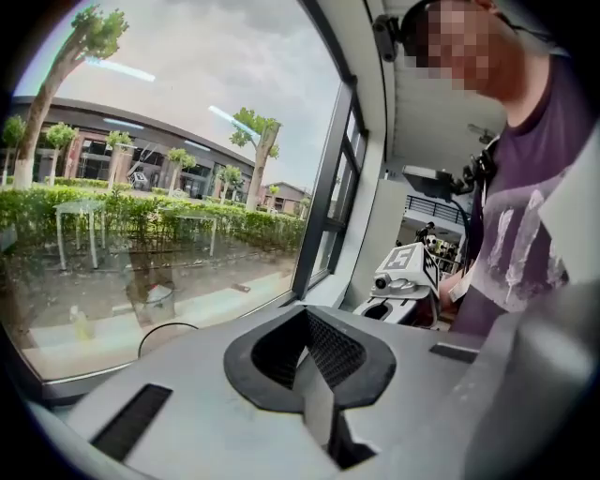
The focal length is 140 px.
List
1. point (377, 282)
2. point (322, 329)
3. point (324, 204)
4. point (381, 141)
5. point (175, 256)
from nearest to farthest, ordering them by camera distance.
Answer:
point (322, 329), point (377, 282), point (175, 256), point (324, 204), point (381, 141)

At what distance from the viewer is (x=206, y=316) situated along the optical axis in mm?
610

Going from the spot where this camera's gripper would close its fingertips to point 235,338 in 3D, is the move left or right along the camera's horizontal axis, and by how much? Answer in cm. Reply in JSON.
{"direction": "left", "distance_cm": 4.2}

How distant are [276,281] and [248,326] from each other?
98.4 cm

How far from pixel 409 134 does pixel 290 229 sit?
2307 mm

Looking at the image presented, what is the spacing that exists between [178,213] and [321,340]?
0.630 metres

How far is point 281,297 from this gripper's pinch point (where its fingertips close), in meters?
0.964

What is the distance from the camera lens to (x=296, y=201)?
0.923 m

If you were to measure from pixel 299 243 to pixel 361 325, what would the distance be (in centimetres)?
99.9

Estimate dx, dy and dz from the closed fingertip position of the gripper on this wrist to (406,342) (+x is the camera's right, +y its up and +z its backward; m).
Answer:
(0.040, 0.005, 0.062)

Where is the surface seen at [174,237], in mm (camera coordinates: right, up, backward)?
(-503, 6, -449)

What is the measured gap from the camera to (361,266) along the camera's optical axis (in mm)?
1676

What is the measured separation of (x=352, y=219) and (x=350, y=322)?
175.4 centimetres

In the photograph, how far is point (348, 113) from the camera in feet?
2.726

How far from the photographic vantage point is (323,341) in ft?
0.278

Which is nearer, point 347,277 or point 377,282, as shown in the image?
point 377,282

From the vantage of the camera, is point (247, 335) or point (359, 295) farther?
point (359, 295)

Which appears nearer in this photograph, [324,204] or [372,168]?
[324,204]

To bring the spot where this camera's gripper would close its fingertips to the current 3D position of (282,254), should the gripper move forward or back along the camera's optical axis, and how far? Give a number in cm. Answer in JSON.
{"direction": "forward", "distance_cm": 86.5}

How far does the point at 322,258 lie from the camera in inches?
65.57

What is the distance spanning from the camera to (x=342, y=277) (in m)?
1.771

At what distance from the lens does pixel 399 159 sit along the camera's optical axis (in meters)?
2.229

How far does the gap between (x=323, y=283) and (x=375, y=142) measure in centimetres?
188.6

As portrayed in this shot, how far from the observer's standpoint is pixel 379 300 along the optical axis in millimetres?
193

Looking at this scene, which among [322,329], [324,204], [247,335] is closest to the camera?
[247,335]

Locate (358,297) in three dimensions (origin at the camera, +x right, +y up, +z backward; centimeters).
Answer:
(72.6, -75.6, -168.3)

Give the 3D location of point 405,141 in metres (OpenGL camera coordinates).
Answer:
(1.646, 1.571, -1.691)
